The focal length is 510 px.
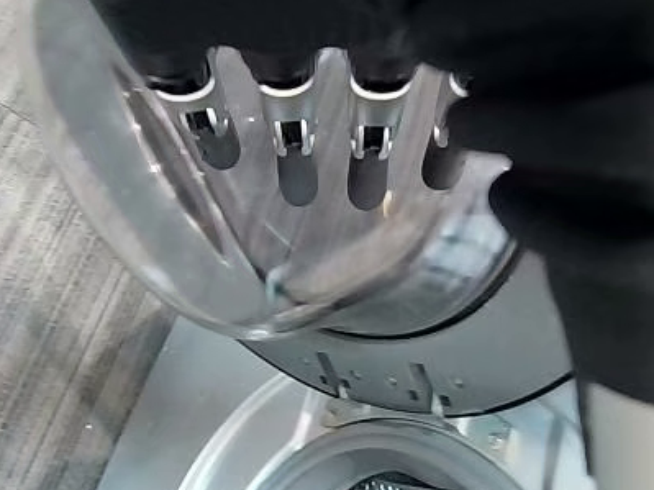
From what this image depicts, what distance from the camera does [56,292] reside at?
1.913 ft

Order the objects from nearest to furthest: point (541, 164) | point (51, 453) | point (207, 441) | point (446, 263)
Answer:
point (541, 164) < point (446, 263) < point (207, 441) < point (51, 453)

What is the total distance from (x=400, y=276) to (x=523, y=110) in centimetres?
17.8

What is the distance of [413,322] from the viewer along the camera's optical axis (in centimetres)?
30.3

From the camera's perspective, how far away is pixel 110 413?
62.0 cm

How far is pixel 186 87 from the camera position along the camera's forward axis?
13.1cm

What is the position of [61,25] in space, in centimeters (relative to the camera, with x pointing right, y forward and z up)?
(-9.4, 19.0, 7.8)

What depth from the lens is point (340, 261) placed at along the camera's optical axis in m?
0.231

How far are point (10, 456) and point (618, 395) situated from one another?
2.114 feet

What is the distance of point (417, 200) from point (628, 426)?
0.484 ft

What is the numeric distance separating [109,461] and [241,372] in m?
0.275

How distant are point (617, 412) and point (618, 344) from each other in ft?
0.043

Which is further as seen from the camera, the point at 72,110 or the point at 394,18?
the point at 72,110

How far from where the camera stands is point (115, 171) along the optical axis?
0.208 metres

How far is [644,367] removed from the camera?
0.065 m

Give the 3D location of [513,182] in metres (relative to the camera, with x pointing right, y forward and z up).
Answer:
(0.026, 0.070, 0.009)

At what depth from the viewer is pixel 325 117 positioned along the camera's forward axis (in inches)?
7.84

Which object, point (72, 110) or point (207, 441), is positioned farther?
point (207, 441)

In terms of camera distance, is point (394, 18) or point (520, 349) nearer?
point (394, 18)

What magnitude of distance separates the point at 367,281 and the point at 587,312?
6.52 inches

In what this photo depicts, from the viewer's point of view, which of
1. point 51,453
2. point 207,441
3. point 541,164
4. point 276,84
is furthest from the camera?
point 51,453

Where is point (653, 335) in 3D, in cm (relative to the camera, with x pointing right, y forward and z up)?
(4.1, 6.2, -1.1)

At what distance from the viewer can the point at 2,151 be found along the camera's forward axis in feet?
1.802
